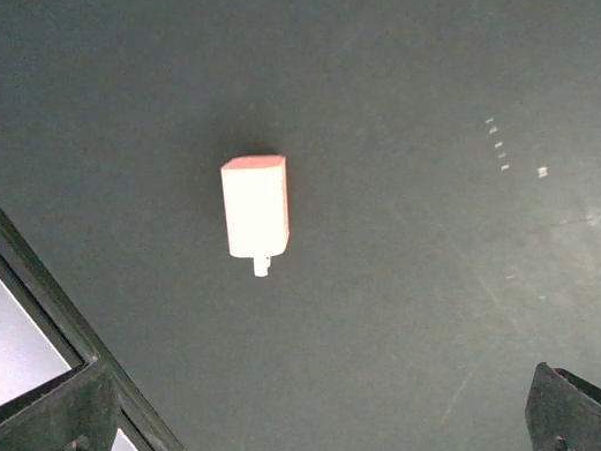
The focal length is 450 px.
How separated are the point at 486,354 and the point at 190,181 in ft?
0.67

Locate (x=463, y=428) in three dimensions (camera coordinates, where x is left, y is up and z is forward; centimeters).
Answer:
(-10.7, -13.4, 29.0)

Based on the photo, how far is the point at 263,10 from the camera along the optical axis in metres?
0.23

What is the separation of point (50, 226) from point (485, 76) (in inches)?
10.05

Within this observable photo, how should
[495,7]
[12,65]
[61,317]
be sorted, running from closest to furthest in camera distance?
[495,7] → [12,65] → [61,317]

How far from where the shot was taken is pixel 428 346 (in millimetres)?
274

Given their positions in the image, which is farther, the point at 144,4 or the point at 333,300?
the point at 333,300

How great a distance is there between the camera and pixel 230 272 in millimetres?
269

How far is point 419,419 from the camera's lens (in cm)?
28.9

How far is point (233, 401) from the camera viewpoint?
29.5 cm

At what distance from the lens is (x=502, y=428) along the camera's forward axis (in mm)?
288

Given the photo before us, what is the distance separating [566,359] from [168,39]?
0.966ft

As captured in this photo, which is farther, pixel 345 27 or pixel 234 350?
pixel 234 350

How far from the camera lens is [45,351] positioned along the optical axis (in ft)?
0.93

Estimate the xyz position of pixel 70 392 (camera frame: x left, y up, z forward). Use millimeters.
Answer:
(41, -30, 83)

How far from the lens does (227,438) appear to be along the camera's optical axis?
0.30m

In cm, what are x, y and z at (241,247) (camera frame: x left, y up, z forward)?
(2.8, -1.1, 21.9)

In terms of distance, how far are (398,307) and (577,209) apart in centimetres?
11.4

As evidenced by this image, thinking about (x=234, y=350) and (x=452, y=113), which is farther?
(x=234, y=350)

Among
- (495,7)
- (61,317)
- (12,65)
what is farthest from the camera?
(61,317)

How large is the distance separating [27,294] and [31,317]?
0.050ft

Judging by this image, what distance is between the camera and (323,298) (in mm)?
270

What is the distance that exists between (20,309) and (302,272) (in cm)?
17.5
